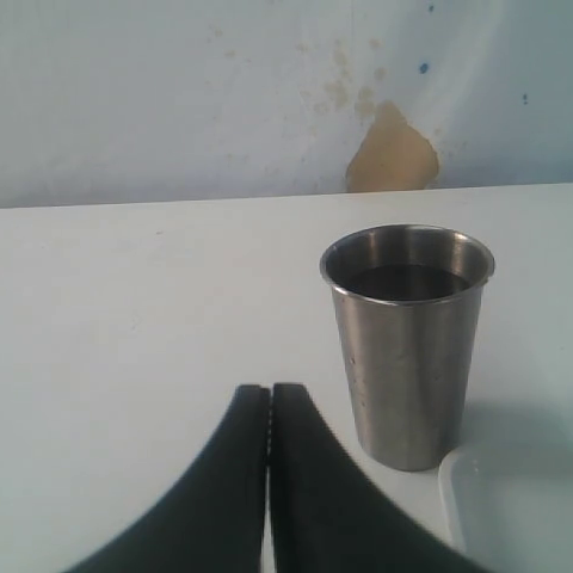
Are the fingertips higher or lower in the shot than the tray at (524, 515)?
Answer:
Higher.
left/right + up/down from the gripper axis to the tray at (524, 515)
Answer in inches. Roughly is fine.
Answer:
Right: 5 in; down: 6 in.
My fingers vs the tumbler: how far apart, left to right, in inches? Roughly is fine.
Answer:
Right: 3 in.
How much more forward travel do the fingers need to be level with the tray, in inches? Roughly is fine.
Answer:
Approximately 6 in.
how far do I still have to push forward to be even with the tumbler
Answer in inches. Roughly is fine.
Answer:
Approximately 6 in.
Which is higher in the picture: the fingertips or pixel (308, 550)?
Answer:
The fingertips.
